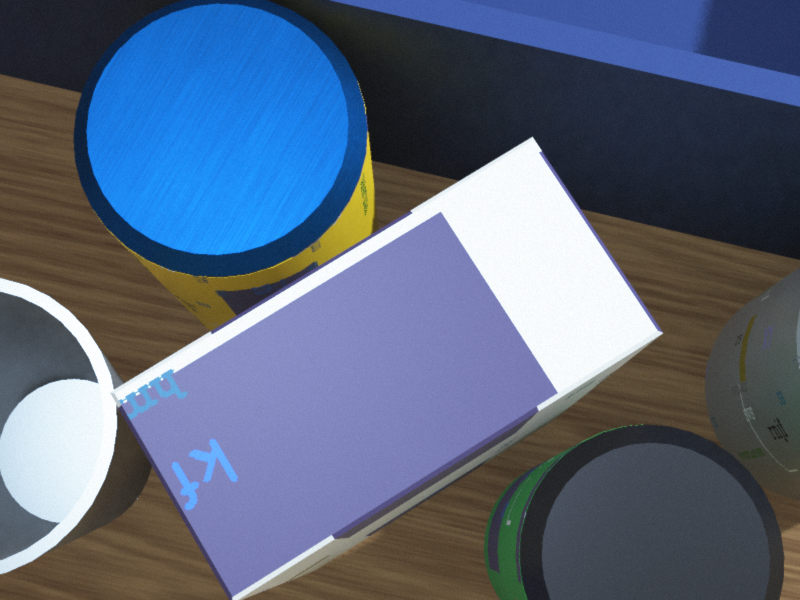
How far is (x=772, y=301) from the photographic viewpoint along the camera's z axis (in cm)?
32.6

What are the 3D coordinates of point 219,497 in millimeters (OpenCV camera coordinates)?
(-30, 32, 205)

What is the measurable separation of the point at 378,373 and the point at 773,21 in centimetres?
25.5

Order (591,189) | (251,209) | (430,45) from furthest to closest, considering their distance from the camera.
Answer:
(591,189) → (430,45) → (251,209)

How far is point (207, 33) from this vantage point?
28.0 cm

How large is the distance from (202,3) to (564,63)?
8.3 centimetres

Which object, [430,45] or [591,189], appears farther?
[591,189]

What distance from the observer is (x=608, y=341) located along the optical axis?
8.24 inches

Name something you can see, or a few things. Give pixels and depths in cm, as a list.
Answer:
- can (226, 151): 27.5 cm

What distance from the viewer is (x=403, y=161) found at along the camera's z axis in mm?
394

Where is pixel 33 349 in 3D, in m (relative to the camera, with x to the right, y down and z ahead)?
(-0.103, 0.014, 0.351)

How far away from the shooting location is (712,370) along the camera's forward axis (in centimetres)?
37.3

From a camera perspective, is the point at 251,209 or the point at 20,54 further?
the point at 20,54

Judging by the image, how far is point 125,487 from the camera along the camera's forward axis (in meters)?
0.336

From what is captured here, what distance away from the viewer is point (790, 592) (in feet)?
1.233

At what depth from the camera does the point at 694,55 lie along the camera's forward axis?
28.1cm

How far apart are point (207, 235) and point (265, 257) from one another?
0.013m
